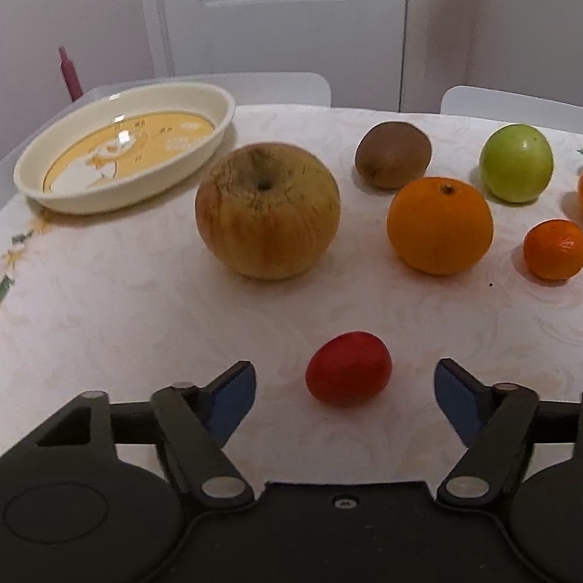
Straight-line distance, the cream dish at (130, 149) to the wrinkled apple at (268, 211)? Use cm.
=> approximately 22.6 cm
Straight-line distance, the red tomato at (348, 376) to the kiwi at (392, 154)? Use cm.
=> approximately 16.1 cm
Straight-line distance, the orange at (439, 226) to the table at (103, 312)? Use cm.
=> approximately 18.7 cm
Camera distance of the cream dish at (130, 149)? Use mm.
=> approximately 318 mm
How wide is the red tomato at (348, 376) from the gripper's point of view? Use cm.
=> approximately 3.6 cm
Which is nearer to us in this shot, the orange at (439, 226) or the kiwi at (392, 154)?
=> the orange
